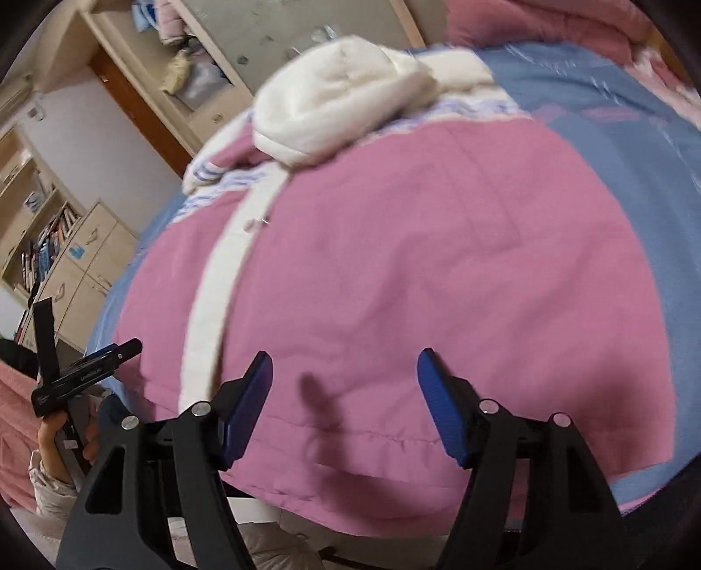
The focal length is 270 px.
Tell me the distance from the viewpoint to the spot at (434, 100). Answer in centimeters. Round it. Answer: 26 centimeters
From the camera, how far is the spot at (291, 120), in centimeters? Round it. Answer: 29 centimeters
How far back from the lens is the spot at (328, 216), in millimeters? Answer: 218 millimeters
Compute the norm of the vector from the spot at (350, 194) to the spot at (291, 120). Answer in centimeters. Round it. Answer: 16 centimeters
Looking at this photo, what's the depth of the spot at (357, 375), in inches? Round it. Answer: 5 inches
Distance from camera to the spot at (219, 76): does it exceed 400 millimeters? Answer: yep
